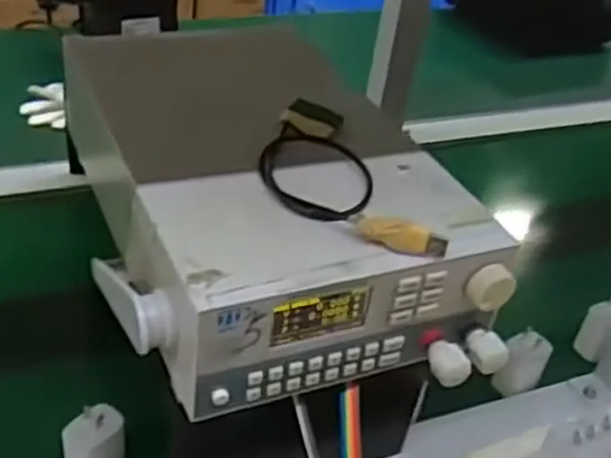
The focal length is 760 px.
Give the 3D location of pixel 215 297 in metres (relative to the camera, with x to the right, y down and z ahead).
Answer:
(-0.047, 0.036, 0.398)

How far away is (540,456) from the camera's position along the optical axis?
1.827 feet

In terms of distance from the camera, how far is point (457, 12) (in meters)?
1.415

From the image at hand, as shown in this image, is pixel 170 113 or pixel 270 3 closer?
pixel 170 113

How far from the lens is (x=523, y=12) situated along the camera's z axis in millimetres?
1341

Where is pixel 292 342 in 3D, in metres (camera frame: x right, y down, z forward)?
(-0.008, 0.066, 0.440)

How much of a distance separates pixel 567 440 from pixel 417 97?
41.13 inches

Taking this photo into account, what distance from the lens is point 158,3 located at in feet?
3.173

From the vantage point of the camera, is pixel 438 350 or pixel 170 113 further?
pixel 170 113

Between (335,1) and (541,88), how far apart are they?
540mm

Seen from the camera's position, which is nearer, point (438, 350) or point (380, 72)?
point (438, 350)

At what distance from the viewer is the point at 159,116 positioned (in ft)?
2.227

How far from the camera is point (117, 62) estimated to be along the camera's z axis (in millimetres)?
656

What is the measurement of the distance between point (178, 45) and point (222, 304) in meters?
0.341

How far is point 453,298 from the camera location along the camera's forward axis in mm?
475

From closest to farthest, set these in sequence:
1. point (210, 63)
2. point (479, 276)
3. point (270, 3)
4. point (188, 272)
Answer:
1. point (188, 272)
2. point (479, 276)
3. point (210, 63)
4. point (270, 3)

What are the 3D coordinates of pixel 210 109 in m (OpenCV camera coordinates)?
(-0.086, -0.108, 0.686)

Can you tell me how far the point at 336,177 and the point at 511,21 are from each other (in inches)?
39.02

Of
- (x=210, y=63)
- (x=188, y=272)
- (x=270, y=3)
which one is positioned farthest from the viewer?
(x=270, y=3)

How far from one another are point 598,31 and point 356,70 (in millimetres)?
532

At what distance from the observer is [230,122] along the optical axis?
69.1 centimetres

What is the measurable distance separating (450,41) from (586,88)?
26.3 centimetres

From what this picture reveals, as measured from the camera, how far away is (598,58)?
132.6 centimetres
